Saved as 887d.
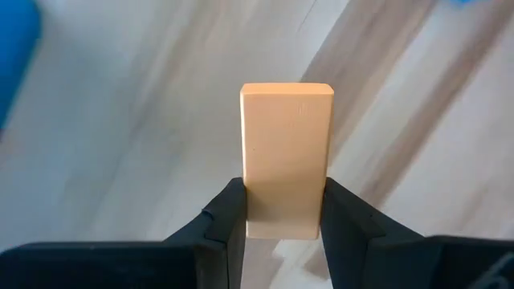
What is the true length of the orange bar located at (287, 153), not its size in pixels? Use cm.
Approx. 6.0 centimeters.
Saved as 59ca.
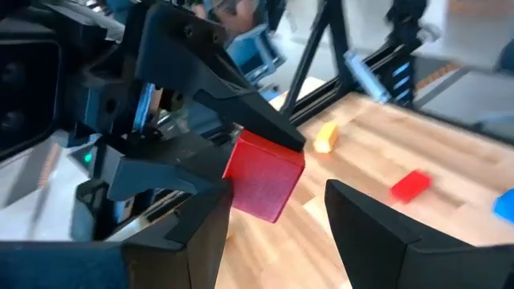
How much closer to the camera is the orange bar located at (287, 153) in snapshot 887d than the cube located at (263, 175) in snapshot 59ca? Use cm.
2.6 centimeters.
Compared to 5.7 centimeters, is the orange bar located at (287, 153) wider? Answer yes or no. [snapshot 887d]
No.
